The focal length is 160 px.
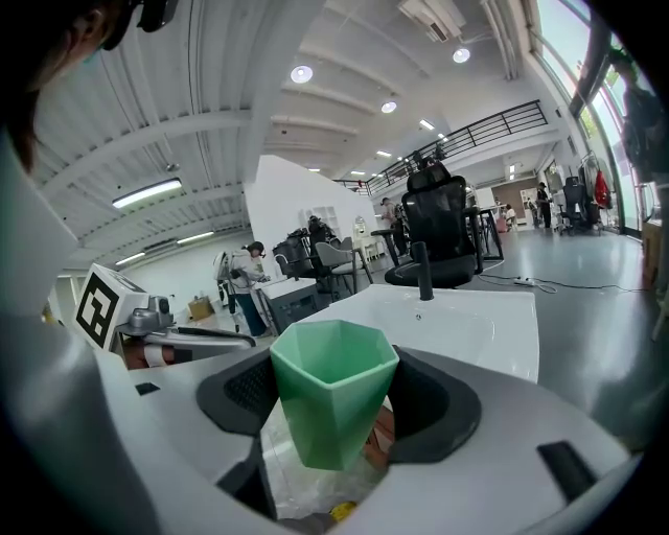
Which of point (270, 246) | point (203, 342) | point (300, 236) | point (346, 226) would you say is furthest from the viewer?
point (346, 226)

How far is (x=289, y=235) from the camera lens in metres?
2.65

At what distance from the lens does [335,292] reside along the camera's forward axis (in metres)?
2.18

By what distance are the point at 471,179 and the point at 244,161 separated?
6.95 meters

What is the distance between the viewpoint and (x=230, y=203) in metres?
3.54

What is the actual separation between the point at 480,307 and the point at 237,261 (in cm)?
219.4

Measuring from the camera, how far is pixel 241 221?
182.58 inches

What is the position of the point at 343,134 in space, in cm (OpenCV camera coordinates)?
(34.0, -592.9, 573.5)

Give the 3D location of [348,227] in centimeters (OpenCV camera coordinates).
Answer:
(37.8, -121.1, 452.0)

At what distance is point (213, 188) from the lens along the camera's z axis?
8.399ft

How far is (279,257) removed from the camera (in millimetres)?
2485

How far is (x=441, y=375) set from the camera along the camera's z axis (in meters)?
0.05

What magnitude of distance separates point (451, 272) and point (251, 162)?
2824 millimetres

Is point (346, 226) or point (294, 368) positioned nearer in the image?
point (294, 368)

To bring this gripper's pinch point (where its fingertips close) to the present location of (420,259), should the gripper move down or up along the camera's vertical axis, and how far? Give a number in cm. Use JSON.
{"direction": "up", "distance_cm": 7.9}

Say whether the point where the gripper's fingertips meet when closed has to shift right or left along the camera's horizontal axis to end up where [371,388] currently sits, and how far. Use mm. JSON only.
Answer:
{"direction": "right", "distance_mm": 23}

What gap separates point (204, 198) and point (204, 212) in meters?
1.21

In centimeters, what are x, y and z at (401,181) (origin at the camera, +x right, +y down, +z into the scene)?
(254.2, -336.2, 537.0)

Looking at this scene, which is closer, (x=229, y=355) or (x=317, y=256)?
(x=229, y=355)

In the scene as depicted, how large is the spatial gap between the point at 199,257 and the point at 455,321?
256.73 inches

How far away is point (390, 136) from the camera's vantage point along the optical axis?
5.08 meters

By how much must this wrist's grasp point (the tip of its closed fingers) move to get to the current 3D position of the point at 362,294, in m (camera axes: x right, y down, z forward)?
(0.121, 0.056, 0.562)

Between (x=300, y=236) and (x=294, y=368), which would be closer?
(x=294, y=368)

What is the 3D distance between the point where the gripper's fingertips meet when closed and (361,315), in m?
0.41

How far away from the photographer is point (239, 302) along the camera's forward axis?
80.35 inches

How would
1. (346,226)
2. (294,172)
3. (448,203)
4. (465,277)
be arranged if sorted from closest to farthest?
(465,277)
(448,203)
(294,172)
(346,226)

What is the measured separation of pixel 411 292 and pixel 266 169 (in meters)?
3.98
